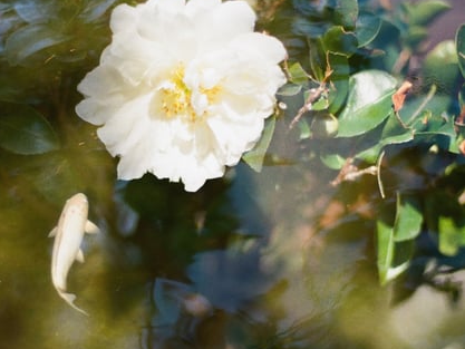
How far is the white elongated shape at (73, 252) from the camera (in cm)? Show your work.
Endpoints: (80, 192), (62, 300)
Actual size ~ 4.5 cm
Size in the image = sqrt((80 - 62)**2 + (300 - 192)**2) = 109 px
Focal length ~ 2230 px
Depth = focal length * actual size / size in the image = 2230 * 4.5 / 109 = 92.1 cm
